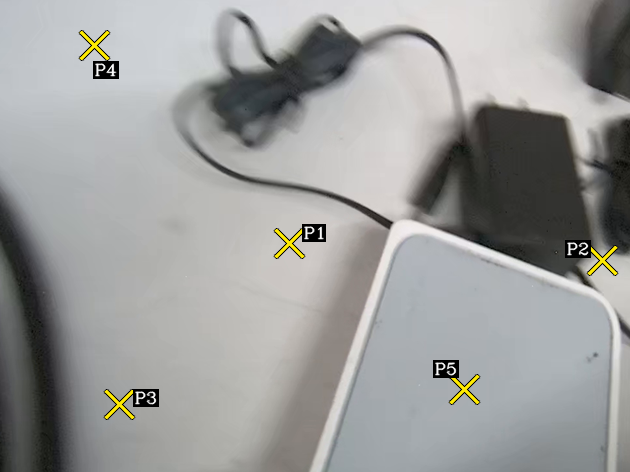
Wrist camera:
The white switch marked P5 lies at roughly 9.6 centimetres from the camera.
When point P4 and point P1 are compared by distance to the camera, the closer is point P1.
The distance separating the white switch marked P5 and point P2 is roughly 8.1 centimetres.
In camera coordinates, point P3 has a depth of 11.7 centimetres.
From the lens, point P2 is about 13.6 centimetres away.
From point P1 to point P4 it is 9.3 centimetres.
